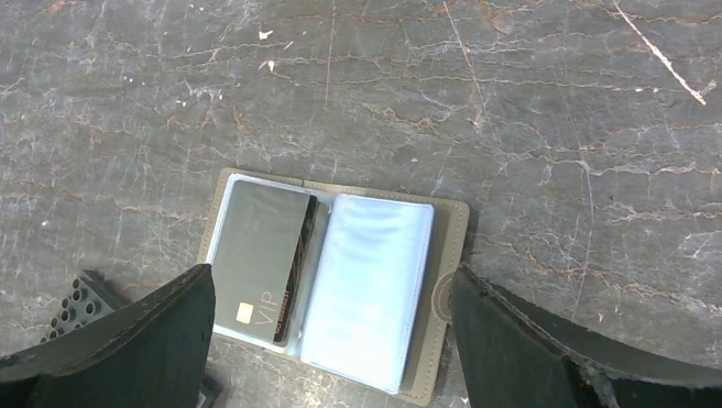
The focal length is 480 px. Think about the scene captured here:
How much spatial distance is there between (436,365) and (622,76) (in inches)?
6.78

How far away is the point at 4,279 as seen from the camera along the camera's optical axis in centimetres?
36.2

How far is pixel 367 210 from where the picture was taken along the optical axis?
0.254 metres

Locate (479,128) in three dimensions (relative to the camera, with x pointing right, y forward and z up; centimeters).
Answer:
(6.4, 26.3, 4.1)

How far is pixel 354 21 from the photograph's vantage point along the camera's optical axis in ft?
0.998

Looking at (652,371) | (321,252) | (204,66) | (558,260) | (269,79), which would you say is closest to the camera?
(652,371)

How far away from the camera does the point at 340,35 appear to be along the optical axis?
305 mm

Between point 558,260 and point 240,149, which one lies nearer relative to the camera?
point 558,260

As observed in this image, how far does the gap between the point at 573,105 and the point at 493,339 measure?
180mm

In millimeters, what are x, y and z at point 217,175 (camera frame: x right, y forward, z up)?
(-96, 313, 19)

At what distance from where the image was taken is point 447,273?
24.9 centimetres

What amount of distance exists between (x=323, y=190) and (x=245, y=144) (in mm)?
67

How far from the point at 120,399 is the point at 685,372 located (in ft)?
0.296

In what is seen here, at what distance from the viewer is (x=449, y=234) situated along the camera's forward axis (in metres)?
0.255

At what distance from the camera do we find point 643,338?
21.7 cm

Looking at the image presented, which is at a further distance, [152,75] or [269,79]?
[152,75]

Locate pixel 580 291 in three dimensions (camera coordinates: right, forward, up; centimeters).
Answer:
(10.4, 22.9, -4.2)

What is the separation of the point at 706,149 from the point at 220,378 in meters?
0.281

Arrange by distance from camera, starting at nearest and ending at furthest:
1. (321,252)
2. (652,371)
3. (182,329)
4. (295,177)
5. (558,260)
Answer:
(652,371), (182,329), (558,260), (321,252), (295,177)

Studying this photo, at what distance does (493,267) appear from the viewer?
24.4 centimetres

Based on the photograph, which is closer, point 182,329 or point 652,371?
point 652,371

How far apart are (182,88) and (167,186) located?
0.240ft

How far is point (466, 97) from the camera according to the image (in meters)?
0.269
